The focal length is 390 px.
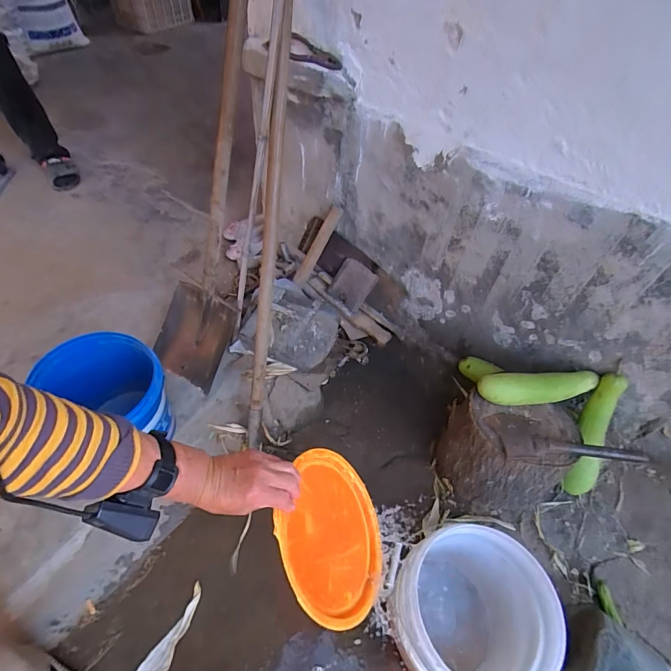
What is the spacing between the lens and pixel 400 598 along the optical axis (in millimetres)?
692

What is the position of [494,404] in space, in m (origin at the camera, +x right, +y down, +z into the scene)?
(0.393, 0.171, 0.961)

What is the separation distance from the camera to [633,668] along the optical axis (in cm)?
69.3

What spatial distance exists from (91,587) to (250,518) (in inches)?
14.28

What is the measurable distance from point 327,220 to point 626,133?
72.3 cm

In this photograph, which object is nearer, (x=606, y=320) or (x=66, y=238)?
(x=606, y=320)

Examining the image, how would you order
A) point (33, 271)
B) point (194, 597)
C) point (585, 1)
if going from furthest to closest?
point (33, 271), point (194, 597), point (585, 1)

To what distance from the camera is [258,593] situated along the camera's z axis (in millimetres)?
899

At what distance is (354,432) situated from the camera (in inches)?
49.02

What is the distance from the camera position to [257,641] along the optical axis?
2.763ft

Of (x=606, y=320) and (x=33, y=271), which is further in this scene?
(x=33, y=271)

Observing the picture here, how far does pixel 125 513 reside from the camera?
409mm

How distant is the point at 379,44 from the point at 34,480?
3.074 ft

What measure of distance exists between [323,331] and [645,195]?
2.729 feet

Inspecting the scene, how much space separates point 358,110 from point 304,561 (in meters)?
0.936

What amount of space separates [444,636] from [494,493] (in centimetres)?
33.8

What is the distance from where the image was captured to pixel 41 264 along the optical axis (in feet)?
4.735

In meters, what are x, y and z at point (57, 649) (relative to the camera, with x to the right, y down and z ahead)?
(-0.572, 0.647, 0.803)

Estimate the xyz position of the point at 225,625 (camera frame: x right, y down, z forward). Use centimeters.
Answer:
(-24.2, 63.9, 85.9)

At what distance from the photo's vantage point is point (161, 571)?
916 mm

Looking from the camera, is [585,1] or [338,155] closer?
[585,1]

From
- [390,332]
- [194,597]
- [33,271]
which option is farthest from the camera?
[33,271]

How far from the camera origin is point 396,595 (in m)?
0.694
